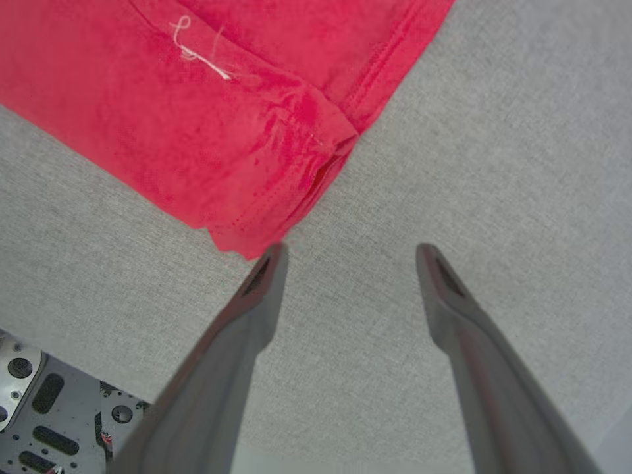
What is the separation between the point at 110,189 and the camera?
0.170m

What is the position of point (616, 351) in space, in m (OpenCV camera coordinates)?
(0.218, 0.084, 0.211)

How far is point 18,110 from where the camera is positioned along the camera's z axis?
15.6 cm

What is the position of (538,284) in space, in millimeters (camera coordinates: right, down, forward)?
(141, 30, 193)

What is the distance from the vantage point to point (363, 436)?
0.692 feet

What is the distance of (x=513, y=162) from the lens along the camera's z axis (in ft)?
0.580

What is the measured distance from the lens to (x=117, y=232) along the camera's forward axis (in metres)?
0.176

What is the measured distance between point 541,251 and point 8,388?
0.573 meters

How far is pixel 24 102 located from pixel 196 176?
82 mm

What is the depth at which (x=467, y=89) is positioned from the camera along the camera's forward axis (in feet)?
0.549

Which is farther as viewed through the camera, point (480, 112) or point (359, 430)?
point (359, 430)

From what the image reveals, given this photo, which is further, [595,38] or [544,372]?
[544,372]

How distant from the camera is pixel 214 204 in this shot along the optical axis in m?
0.166

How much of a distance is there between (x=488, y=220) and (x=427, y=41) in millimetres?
103

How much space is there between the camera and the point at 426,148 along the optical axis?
171mm

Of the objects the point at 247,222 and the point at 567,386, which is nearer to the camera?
the point at 247,222

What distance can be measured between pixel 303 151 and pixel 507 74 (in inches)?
4.82

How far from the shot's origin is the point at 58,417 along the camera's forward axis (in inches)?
16.75

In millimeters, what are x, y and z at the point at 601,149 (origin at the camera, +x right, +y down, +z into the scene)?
(176, -54, 181)

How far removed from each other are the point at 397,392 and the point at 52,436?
0.477m

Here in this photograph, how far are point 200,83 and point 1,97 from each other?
0.297 ft
